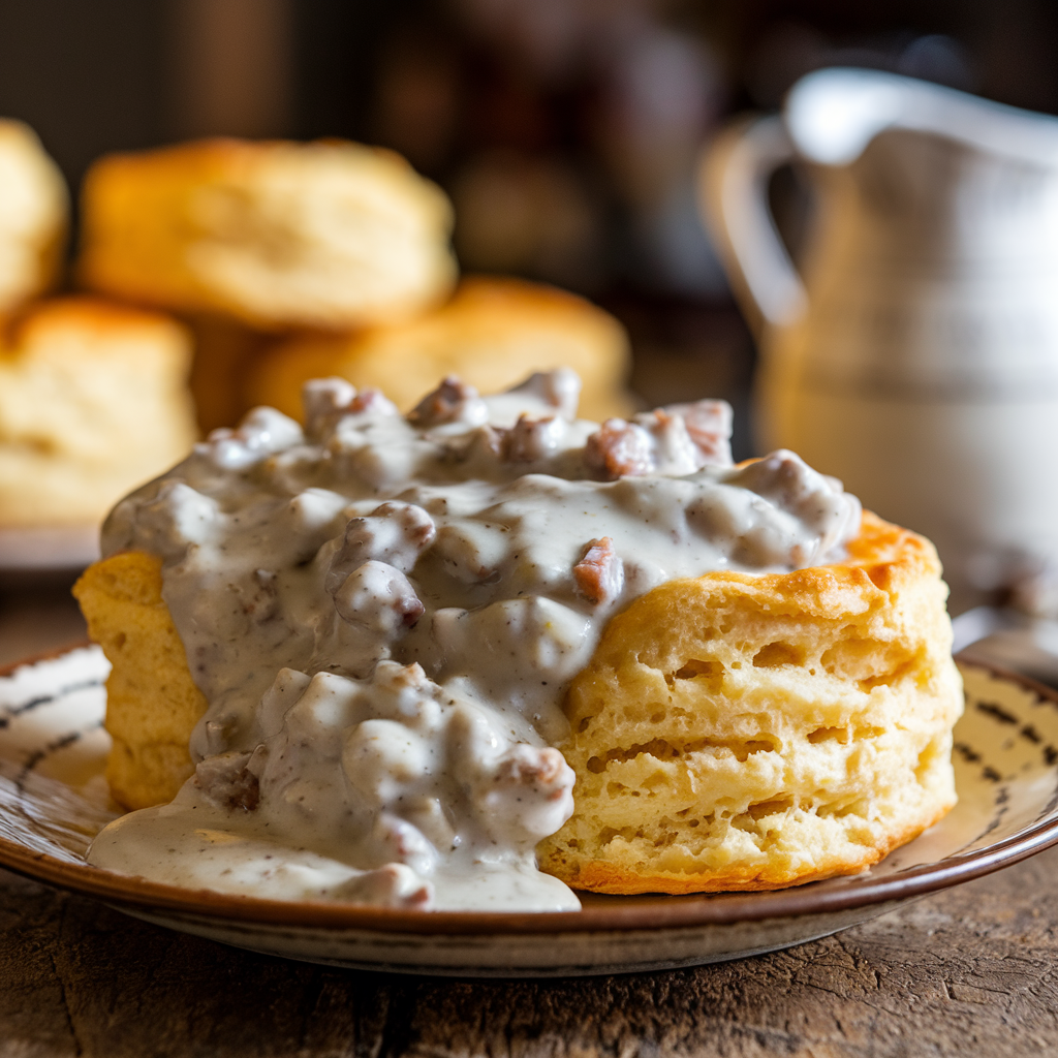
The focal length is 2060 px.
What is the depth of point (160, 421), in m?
0.350
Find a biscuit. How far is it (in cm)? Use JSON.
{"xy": [763, 725], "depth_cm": 20.1}
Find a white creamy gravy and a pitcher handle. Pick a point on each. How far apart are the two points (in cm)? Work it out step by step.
White creamy gravy: pixel (423, 625), depth ~ 20.2 cm
Pitcher handle: pixel (751, 219), depth ~ 35.0 cm
Gap in the image plane ~ 7.9 cm
Depth gap = 35.0 - 20.2 = 14.8 cm
Straight-line distance = sqrt(gap in the image plane**2 + depth gap**2) = sqrt(7.9**2 + 14.8**2) = 16.8 cm
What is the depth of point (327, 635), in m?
0.205
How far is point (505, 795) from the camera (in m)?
0.193
